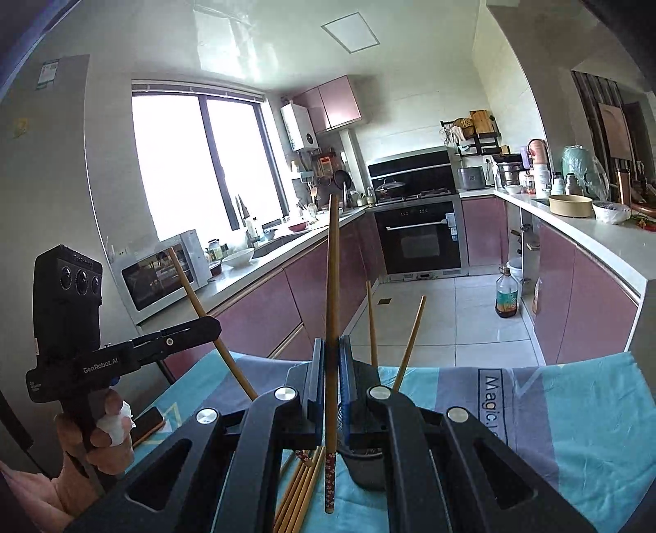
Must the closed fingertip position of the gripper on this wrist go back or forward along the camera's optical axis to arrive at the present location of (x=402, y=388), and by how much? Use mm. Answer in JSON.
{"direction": "forward", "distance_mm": 226}

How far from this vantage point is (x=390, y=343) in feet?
5.446

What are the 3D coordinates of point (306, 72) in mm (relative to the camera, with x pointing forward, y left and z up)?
(1819, 231, 2075)

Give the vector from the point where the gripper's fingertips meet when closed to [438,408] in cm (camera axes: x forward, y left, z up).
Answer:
(16.7, -15.0, -13.7)

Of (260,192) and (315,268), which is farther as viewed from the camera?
(260,192)

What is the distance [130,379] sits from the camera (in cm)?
48.0

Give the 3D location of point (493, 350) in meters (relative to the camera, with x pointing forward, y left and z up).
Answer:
(1.247, -0.983, -0.399)

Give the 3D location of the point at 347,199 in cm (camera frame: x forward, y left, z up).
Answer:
(260.8, -18.4, 91.1)

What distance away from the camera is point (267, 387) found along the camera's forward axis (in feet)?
1.429

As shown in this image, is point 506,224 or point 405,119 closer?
point 506,224

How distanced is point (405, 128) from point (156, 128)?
2427 millimetres

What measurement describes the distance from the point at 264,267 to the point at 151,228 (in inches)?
29.74

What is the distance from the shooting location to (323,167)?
8.798 feet

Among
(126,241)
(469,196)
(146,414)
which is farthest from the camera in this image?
(469,196)

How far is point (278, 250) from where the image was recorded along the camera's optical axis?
1335mm

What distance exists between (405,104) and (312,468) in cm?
306.5

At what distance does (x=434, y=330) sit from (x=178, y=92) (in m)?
2.610

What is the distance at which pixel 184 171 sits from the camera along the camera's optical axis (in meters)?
1.422

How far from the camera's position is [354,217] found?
2.110 meters

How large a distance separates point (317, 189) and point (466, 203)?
1.477 meters

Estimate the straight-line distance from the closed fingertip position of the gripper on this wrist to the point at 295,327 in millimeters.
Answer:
1183

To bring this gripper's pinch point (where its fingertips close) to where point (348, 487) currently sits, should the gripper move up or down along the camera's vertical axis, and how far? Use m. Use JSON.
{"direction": "down", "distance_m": 0.204}

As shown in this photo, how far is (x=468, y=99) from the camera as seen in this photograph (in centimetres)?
186.3

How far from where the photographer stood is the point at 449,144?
2178 mm

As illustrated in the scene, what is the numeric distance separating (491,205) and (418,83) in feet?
5.232

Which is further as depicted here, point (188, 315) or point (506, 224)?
point (506, 224)

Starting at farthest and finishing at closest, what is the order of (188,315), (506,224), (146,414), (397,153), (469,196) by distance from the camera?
(397,153)
(469,196)
(506,224)
(188,315)
(146,414)
